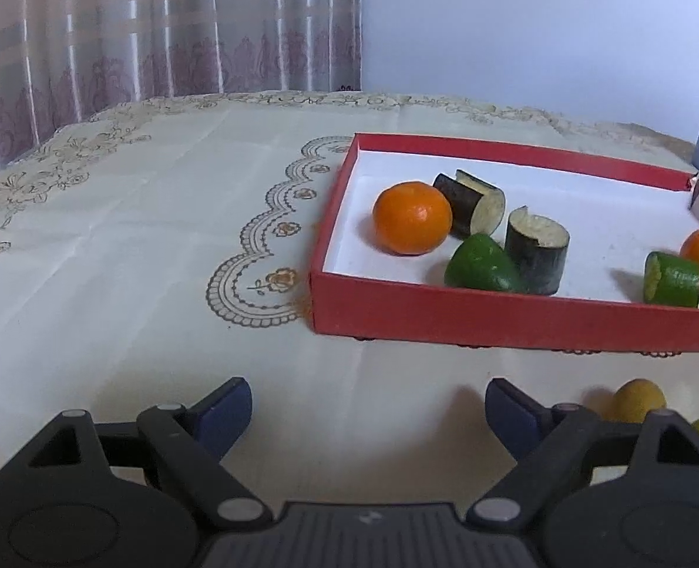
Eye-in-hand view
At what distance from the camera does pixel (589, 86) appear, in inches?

36.1

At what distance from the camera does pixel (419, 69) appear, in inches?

44.4

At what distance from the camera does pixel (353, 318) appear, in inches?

7.3

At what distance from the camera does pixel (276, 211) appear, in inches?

11.4

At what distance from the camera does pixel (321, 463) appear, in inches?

5.6

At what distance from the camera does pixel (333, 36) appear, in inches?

45.4

